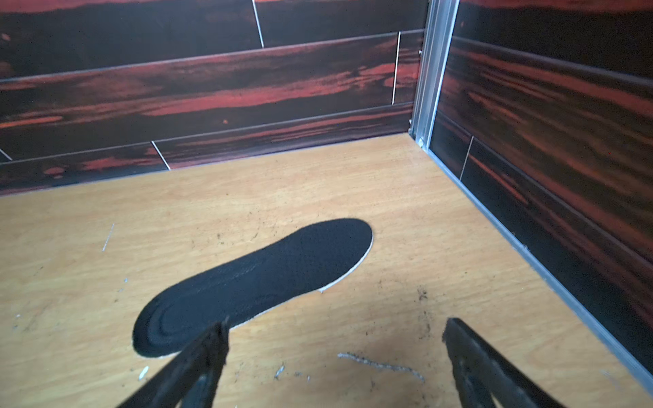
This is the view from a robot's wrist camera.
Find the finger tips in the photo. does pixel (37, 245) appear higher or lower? Pixel (37, 245) is higher in the photo.
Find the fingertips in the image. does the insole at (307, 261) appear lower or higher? In the image, the insole at (307, 261) appears higher than the fingertips.
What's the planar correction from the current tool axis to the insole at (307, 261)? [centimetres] The gripper should go 2 cm left and 7 cm down.
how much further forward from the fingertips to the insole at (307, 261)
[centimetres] 12 cm more.
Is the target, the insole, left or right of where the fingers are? Looks like left.
